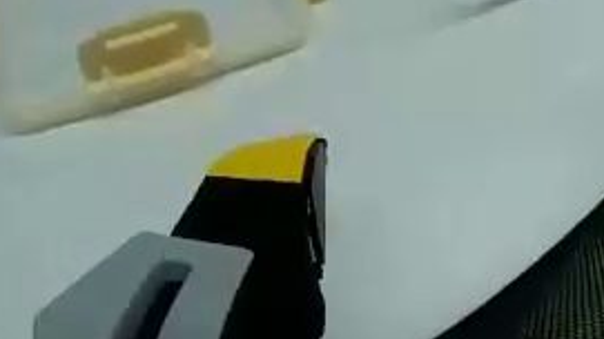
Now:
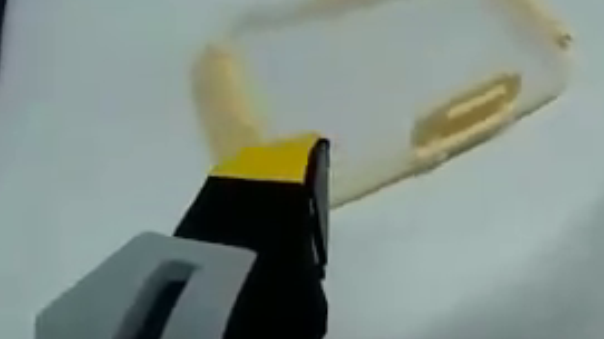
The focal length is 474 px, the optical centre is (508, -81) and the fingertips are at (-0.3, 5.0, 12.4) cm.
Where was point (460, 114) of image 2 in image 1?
[121, 48]
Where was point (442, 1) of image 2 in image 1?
out of view
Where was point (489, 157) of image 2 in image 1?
[190, 105]
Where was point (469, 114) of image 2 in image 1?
[134, 50]
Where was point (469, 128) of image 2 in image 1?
[151, 68]
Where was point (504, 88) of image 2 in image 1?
[183, 26]
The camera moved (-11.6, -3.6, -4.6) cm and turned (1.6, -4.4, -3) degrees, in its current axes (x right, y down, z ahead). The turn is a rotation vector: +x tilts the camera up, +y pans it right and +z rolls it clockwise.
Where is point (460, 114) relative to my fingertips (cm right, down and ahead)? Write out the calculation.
Same point in image 1: (121, 48)
Lens distortion: too large to triangulate
Depth by eye ≈ 18.3 cm
Right of the camera ≈ -2.0 cm
Down from the camera ≈ 8.0 cm
From the fingertips = (right, down, depth) − fingertips = (-2.0, 8.0, 18.3) − (-0.3, 5.0, 12.4) = (-1.7, 3.0, 5.9) cm
If I closed now, would that point be between the fingertips? no
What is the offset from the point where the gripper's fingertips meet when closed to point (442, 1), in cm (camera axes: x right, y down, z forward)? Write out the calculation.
Same point in image 1: out of view, so can't triangulate
Depth by eye ≈ 28.1 cm
Right of the camera = (x − centre x) × depth / focal length = (442 − 508) × 28.1 / 474 = -3.9 cm
Down from the camera = (y − centre y) × depth / focal length = (1 − (-81)) × 28.1 / 474 = 4.9 cm
From the fingertips = (right, down, depth) − fingertips = (-3.9, 4.9, 28.1) − (-0.3, 5.0, 12.4) = (-3.6, -0.1, 15.7) cm
If I closed now, would that point be between the fingertips? no
